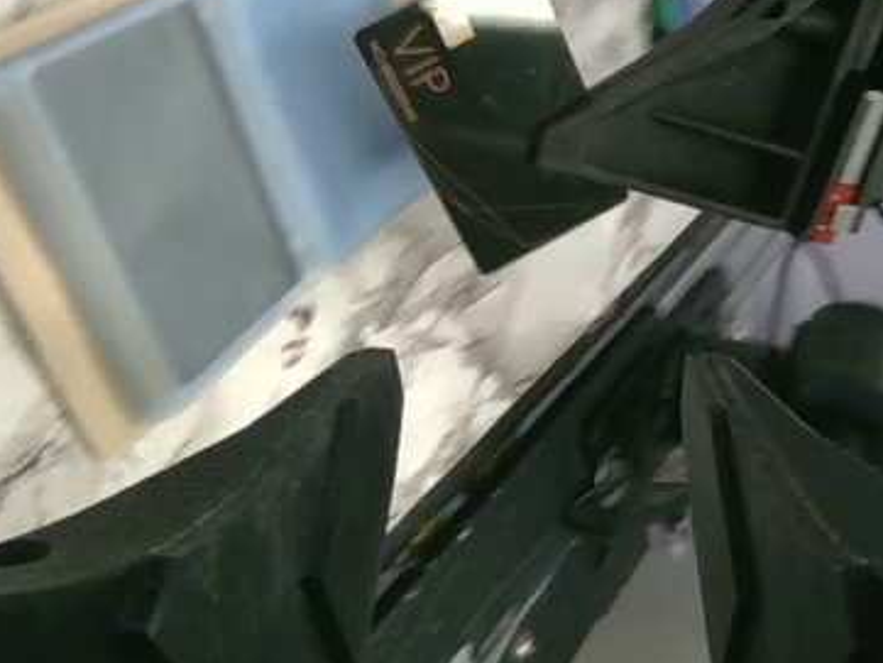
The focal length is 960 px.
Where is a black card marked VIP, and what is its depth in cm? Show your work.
Location: (480, 108)
Edge pixels: (417, 155), (576, 70)
Apparent size = √((576 - 417)² + (155 - 70)²) = 180 px
Physical size ≈ 5.5 cm
Depth = focal length × physical size / apparent size = 960 × 5.5 / 180 = 29.3 cm
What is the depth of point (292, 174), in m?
0.28
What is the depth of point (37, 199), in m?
0.22
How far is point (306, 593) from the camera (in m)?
0.10
